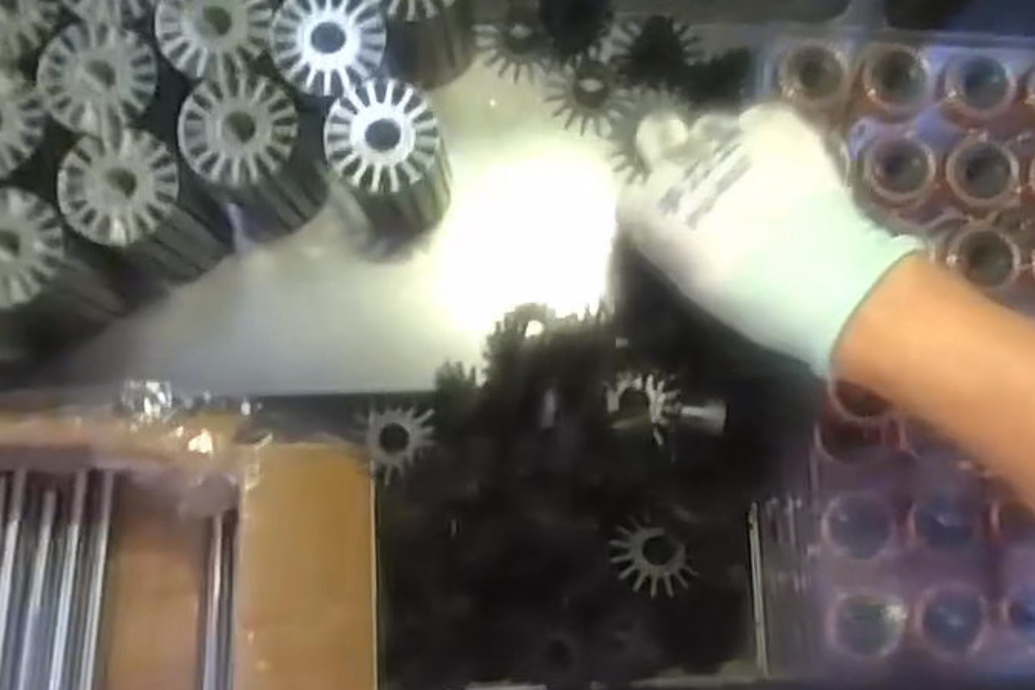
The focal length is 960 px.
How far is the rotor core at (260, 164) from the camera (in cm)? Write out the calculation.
Endpoints: (208, 78), (287, 235)
Actual size ≈ 8.8 cm
Apparent size = √((287 - 208)² + (235 - 78)²) = 176 px
Distance from the camera = focal length × actual size / apparent size = 960 × 8.8 / 176 = 48.0 cm
